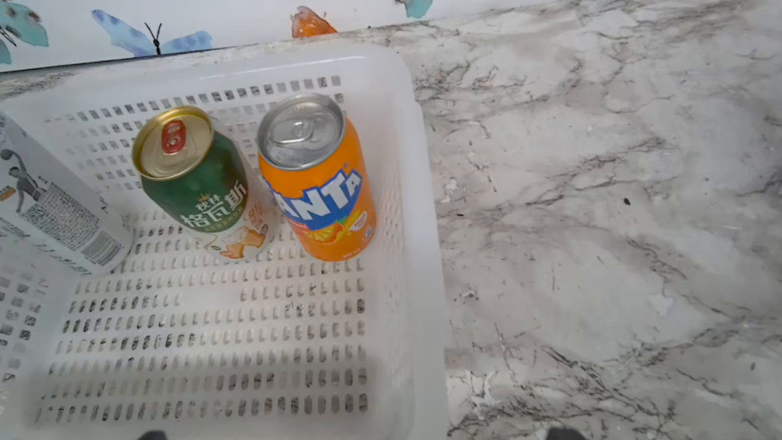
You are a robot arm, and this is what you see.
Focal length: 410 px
Planning a pinch grasp on the green can @ (x=199, y=182): how wide is it? Roughly is fine. Don't use digits. Answer: six centimetres
The orange Fanta can @ (x=310, y=146) width? Roughly is fine. Don't use digits. Answer: six centimetres
Please, the length of the orange Fanta can @ (x=310, y=146)? Roughly is fine. Don't use digits. Answer: eleven centimetres
Guess the length of the green can @ (x=199, y=182). Roughly is fine. Don't use digits. Answer: twelve centimetres
I need the actual distance from the green can @ (x=199, y=182) to the orange Fanta can @ (x=310, y=146), not the on-screen one. Roughly is fine. Don't use digits. Answer: seven centimetres
